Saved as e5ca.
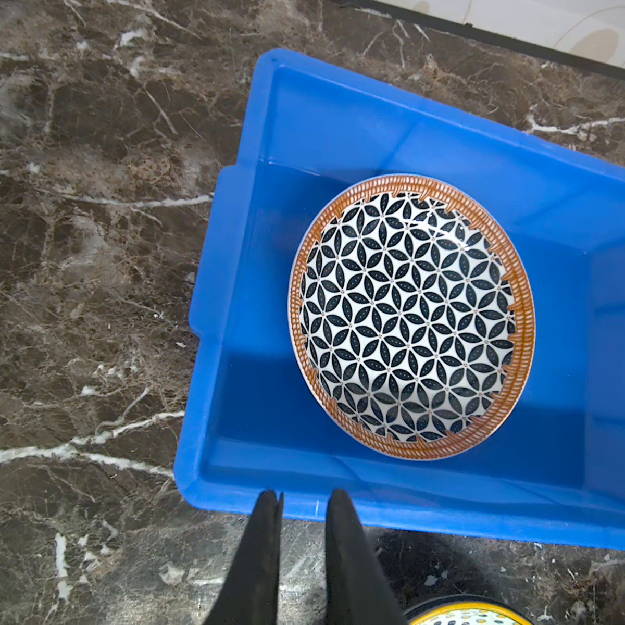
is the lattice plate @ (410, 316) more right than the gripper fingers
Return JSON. {"estimate": true}
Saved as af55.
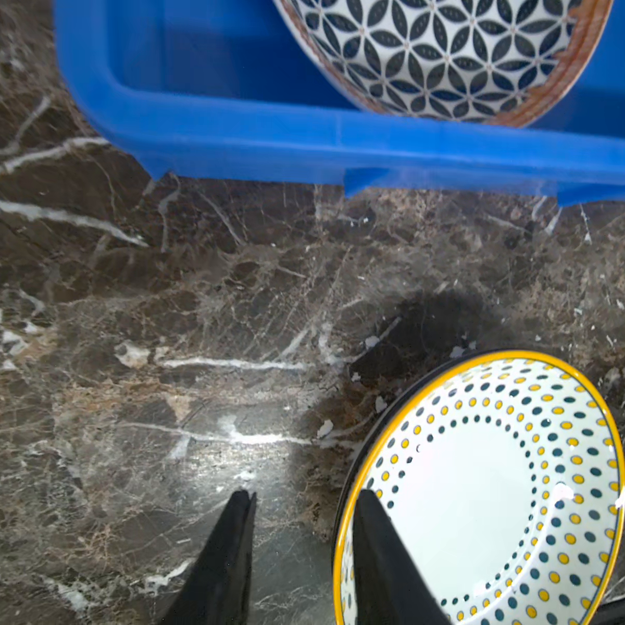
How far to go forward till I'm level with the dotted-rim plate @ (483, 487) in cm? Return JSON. {"estimate_cm": 9.7}
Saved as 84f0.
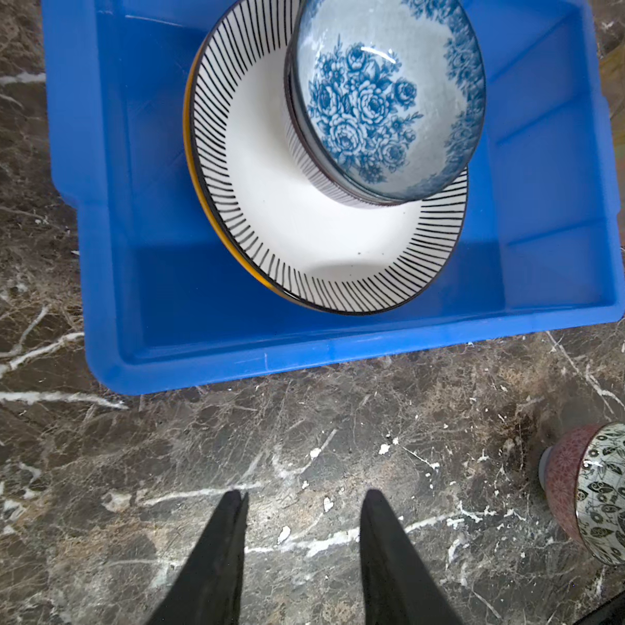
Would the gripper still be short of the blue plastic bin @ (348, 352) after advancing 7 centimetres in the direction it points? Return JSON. {"estimate": true}
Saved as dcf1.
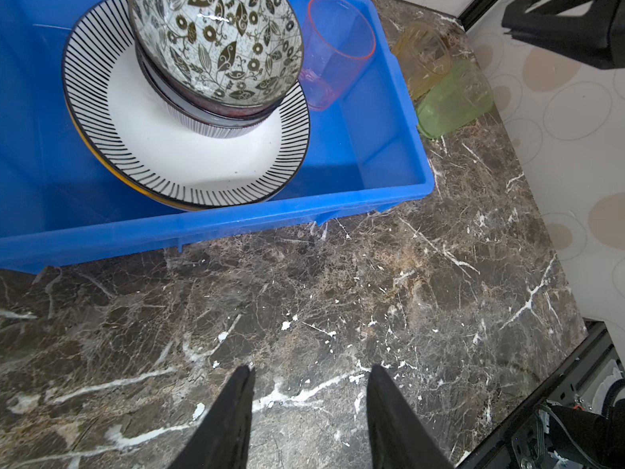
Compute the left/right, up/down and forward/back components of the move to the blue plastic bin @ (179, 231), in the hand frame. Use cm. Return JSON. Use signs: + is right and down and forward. {"right_cm": -8.1, "down_cm": -1.1, "forward_cm": 9.2}
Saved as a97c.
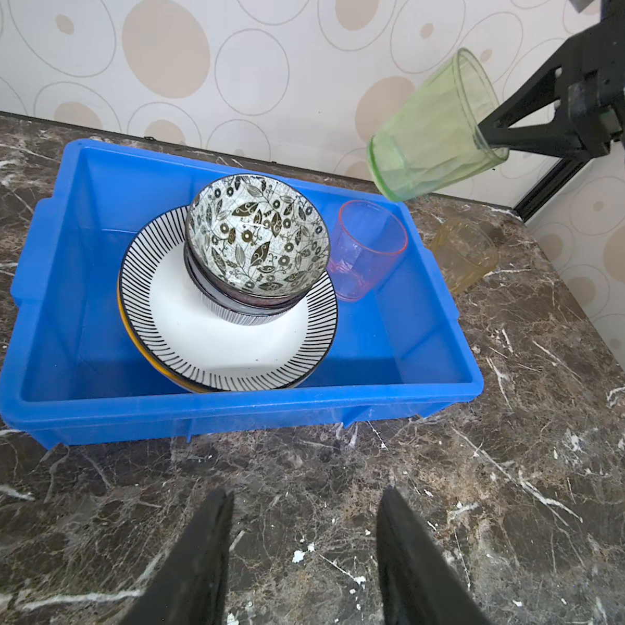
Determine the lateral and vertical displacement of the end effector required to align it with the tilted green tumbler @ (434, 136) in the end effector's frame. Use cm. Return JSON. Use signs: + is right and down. {"right_cm": 10.8, "down_cm": -8.0}
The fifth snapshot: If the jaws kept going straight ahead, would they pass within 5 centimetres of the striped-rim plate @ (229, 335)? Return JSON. {"estimate": false}
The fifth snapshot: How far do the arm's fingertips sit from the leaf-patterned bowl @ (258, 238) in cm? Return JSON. {"estimate_cm": 27.2}
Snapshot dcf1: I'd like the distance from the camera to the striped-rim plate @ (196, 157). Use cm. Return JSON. {"estimate_cm": 25.3}
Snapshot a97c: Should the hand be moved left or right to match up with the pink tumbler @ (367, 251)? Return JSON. {"estimate": "right"}
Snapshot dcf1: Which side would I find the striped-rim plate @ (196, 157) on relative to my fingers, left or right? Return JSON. {"estimate": "left"}
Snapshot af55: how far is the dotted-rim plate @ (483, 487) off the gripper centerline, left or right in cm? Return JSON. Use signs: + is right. {"right_cm": 12.2}
